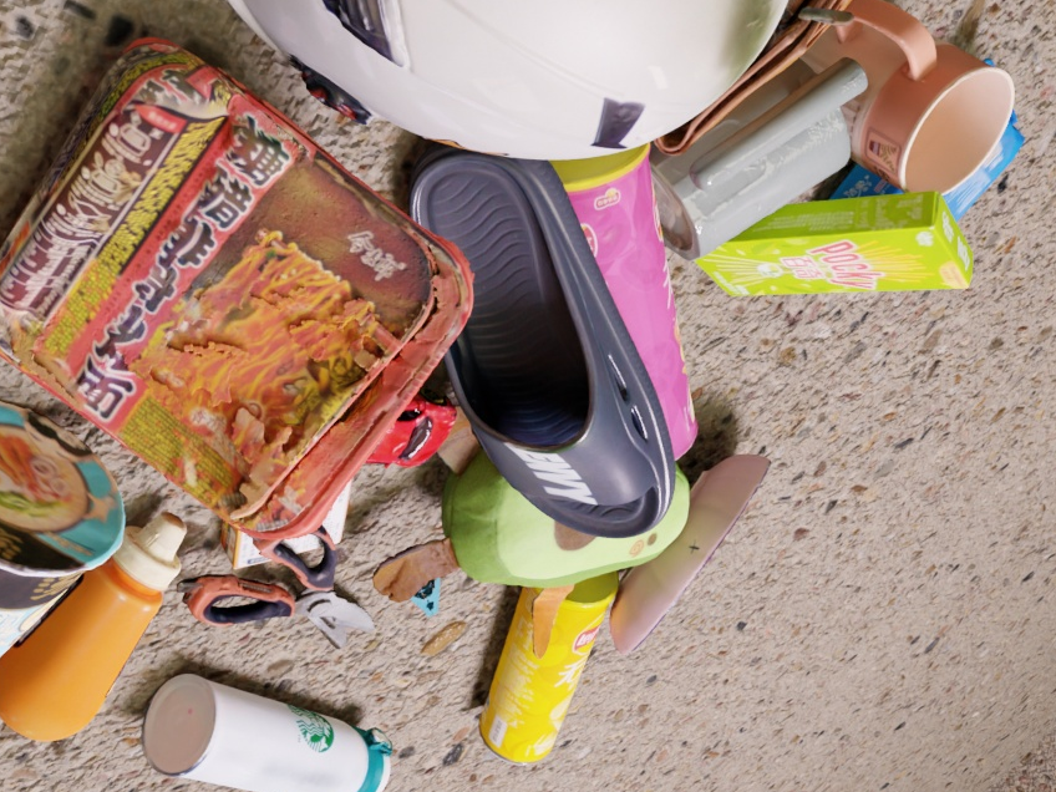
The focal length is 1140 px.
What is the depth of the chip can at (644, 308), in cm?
67.2
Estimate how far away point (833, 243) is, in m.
0.704
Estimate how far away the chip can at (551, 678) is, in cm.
94.2
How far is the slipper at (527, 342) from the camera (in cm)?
62.5
